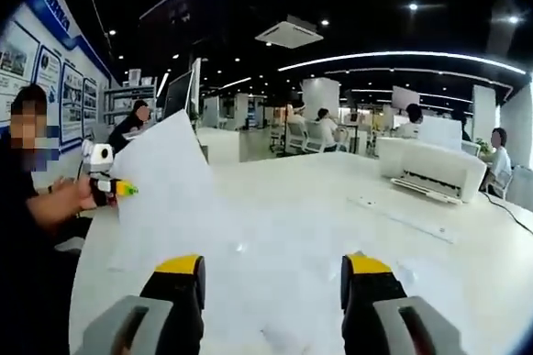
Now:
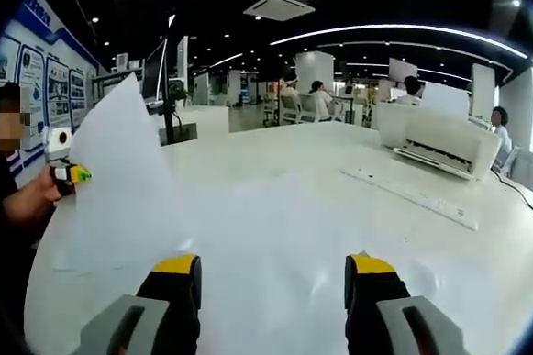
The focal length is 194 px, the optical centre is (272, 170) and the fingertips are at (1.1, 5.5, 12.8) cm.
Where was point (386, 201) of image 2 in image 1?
[382, 224]
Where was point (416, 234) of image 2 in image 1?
[409, 250]
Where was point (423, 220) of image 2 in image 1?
[415, 239]
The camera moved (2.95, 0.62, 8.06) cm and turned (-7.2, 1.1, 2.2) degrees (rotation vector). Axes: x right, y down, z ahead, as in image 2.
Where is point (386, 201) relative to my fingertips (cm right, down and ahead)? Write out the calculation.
Match in image 1: (382, 224)
Lens distortion: too large to triangulate
Depth ~ 25.8 cm
Right of the camera ~ 17.6 cm
Down from the camera ~ 4.7 cm
Offset = (right, down, depth) - fingertips = (17.6, 4.7, 25.8) - (1.1, 5.5, 12.8) = (16.5, -0.8, 13.0) cm
Between the fingers? no
